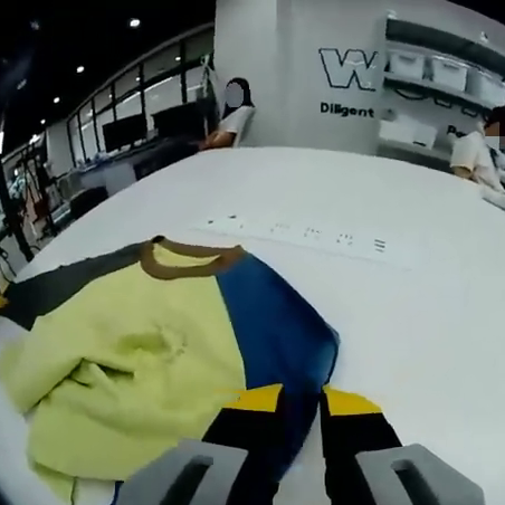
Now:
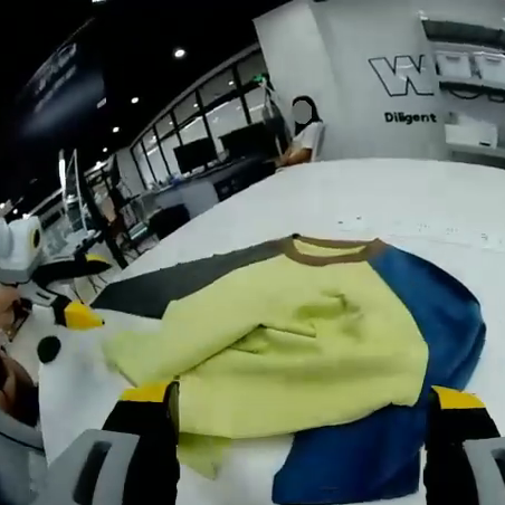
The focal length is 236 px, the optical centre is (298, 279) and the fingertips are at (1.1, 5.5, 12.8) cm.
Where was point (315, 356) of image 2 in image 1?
[124, 402]
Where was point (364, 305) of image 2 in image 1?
[192, 335]
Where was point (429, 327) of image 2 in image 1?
[257, 369]
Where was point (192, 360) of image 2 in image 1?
[40, 390]
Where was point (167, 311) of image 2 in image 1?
[32, 328]
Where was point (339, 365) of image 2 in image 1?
[144, 416]
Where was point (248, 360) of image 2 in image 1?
[77, 396]
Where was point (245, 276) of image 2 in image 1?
[100, 288]
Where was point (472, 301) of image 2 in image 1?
[325, 339]
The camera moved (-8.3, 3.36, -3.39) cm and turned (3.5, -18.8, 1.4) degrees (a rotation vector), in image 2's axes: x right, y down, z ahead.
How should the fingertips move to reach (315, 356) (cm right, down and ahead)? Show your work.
In image 1: (124, 402)
Lens distortion: too large to triangulate
Estimated depth ≈ 15.9 cm
Right of the camera ≈ 1.2 cm
Down from the camera ≈ 5.4 cm
From the fingertips = (right, down, depth) - fingertips = (1.2, 5.4, 15.9) - (1.1, 5.5, 12.8) = (0.1, -0.1, 3.1) cm
Between the fingers? no
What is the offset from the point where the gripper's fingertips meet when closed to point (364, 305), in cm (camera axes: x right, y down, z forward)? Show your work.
In image 1: (192, 335)
Lens distortion: too large to triangulate
Estimated depth ≈ 19.4 cm
Right of the camera ≈ 5.6 cm
Down from the camera ≈ 2.2 cm
From the fingertips = (right, down, depth) - fingertips = (5.6, 2.2, 19.4) - (1.1, 5.5, 12.8) = (4.5, -3.3, 6.6) cm
Between the fingers? no
